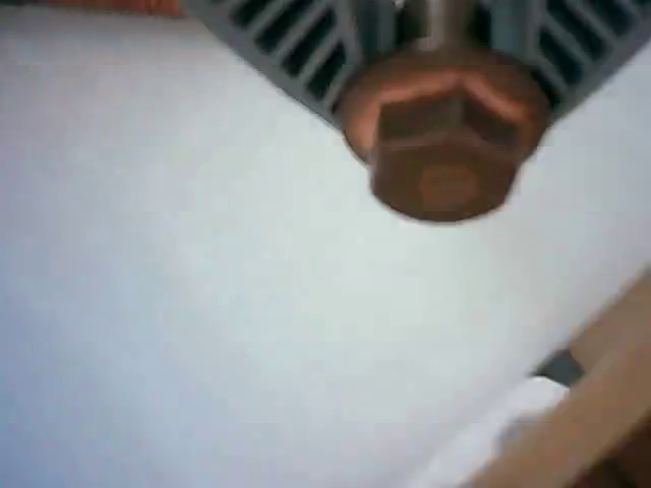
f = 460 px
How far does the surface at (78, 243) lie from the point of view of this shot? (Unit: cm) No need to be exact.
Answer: About 15 cm from the camera.
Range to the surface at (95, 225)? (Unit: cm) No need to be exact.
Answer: Roughly 15 cm.
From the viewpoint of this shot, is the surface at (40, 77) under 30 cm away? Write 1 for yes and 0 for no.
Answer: 1
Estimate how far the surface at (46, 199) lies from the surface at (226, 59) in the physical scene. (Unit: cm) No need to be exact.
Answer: Somewhere around 7 cm.
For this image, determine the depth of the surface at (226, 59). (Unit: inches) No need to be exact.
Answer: I'd estimate 5 in.
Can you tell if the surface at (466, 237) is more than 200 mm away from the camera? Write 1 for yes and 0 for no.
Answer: 0
